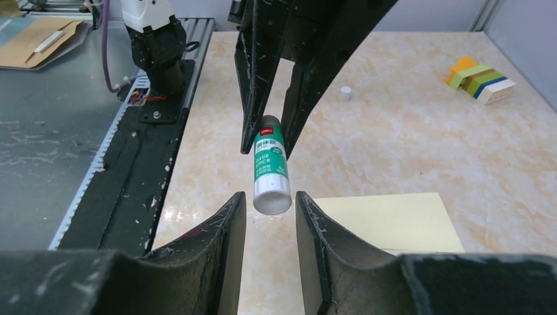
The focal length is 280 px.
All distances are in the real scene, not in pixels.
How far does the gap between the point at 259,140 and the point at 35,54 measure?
2.433 ft

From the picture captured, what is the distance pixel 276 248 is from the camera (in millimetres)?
375

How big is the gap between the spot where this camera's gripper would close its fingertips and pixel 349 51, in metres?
0.091

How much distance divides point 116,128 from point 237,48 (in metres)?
0.398

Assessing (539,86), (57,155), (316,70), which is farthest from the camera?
(539,86)

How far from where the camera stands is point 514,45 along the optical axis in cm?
66.6

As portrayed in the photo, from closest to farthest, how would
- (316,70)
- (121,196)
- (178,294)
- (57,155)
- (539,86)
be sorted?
(178,294), (316,70), (121,196), (57,155), (539,86)

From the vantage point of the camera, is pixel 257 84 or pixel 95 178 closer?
pixel 257 84

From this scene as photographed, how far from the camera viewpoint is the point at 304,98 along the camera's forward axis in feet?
0.560

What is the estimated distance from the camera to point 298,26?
17.4 centimetres

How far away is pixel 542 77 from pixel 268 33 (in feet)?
2.399

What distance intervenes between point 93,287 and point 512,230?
507mm

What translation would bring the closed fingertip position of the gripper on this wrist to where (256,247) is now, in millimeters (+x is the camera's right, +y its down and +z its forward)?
(-26, 97, 227)

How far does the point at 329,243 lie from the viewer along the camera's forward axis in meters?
0.083

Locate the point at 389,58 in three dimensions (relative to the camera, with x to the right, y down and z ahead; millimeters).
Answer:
(256, -235, 654)

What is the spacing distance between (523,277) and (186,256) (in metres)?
0.065

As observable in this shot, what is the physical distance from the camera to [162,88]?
544 millimetres

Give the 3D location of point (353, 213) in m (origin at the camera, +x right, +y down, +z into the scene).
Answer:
(0.107, 0.077, 0.406)

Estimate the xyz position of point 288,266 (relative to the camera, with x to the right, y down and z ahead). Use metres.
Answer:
(0.012, 0.137, 0.361)

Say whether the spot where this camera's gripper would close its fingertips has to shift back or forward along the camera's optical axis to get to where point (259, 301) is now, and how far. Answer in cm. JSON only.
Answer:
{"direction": "forward", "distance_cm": 18.7}

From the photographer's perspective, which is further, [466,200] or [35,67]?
[35,67]

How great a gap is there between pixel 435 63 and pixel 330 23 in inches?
24.14

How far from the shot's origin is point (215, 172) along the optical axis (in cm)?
45.2

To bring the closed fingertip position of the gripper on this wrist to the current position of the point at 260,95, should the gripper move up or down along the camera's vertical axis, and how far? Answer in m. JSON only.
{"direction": "up", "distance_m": 0.058}

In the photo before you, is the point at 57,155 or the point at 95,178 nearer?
the point at 95,178

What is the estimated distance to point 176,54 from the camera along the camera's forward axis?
0.495 metres

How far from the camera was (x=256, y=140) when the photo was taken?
178mm
